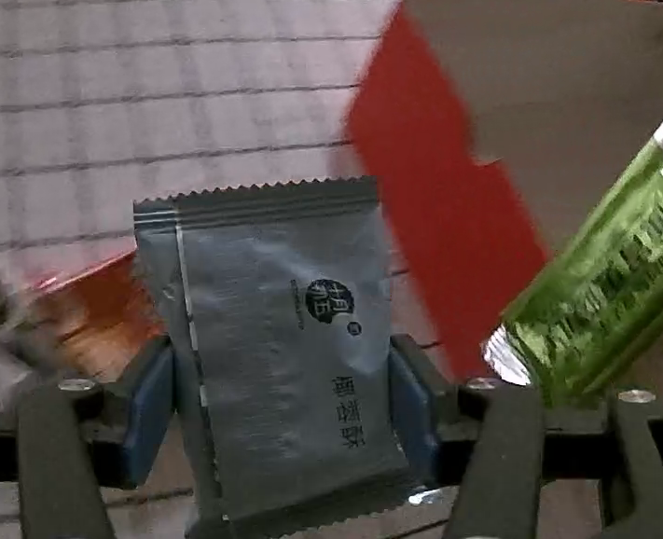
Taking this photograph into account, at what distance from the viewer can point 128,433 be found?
9.7 centimetres

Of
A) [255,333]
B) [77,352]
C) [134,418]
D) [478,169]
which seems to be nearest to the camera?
[134,418]

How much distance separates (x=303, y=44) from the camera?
0.474 meters

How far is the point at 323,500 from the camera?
132 mm

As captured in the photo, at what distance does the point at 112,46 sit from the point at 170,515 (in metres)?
0.296

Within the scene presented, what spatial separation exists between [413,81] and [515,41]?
115mm

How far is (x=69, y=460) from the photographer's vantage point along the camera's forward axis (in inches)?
3.09

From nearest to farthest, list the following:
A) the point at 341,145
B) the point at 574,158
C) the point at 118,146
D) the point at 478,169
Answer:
the point at 478,169, the point at 118,146, the point at 341,145, the point at 574,158

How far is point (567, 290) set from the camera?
249 mm

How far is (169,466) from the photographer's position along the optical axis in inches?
12.34

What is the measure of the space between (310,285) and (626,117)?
486mm

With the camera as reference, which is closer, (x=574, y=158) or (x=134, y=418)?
(x=134, y=418)

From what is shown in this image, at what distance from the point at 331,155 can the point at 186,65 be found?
0.367 feet

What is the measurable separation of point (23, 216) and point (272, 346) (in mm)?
275

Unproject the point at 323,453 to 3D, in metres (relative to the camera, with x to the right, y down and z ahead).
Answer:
(-0.001, 0.036, 0.132)

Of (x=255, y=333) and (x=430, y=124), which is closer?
(x=255, y=333)

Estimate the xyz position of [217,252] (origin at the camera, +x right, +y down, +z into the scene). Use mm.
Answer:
(-21, -3, 126)

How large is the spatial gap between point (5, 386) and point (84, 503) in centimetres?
25.2

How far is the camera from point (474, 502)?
0.073 metres

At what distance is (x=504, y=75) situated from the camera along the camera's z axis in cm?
45.9

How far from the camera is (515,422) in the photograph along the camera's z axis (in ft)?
0.303

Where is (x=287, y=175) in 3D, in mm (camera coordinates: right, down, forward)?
(-26, -56, 416)

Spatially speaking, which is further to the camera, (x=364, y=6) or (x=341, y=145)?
(x=364, y=6)
